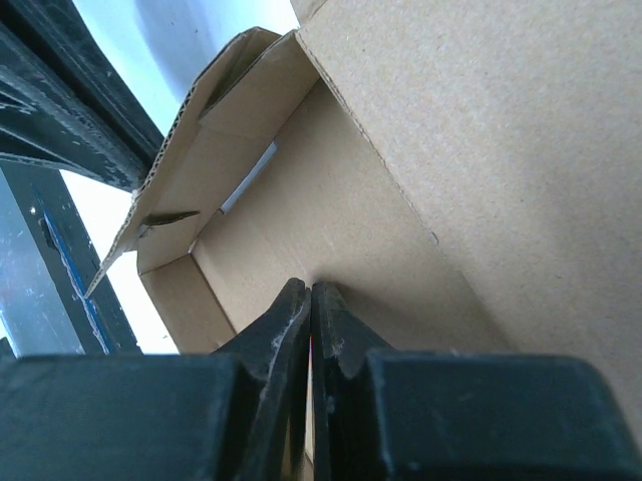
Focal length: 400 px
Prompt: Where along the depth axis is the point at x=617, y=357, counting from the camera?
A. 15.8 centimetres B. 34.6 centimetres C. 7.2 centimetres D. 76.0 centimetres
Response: C

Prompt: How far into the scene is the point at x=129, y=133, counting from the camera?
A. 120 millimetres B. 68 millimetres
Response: A

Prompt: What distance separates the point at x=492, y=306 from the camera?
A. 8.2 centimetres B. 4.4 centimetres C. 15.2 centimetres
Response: A

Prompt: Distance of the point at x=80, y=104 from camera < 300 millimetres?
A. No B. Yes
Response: B

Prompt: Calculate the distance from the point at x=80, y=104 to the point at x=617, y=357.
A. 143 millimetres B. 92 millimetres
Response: A

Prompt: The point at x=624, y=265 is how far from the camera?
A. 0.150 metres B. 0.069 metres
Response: B

